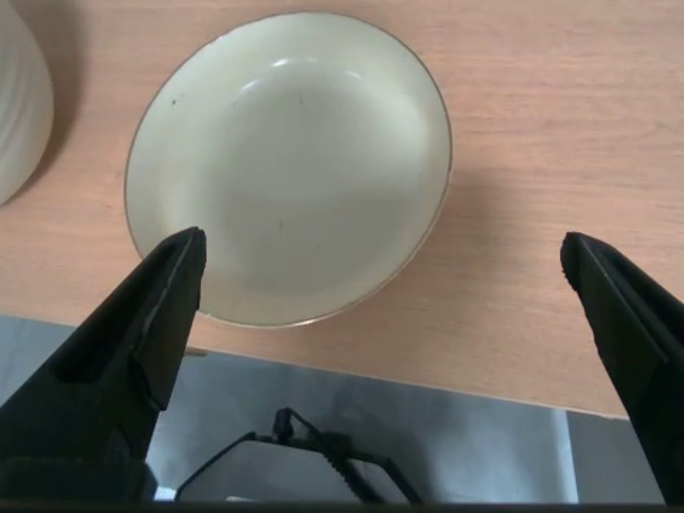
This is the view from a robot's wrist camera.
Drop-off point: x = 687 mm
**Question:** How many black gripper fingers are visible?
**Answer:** Two black gripper fingers are visible.

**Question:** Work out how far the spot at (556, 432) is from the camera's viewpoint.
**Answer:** about 30.1 inches

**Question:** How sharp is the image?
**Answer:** Slightly soft and grainy

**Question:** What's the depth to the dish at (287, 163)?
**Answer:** about 9.1 inches

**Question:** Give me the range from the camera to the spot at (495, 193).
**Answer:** about 8.0 inches

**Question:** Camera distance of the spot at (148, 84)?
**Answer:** about 10.7 inches

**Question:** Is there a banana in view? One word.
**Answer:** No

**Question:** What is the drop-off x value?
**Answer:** The drop-off x value is 687 mm.

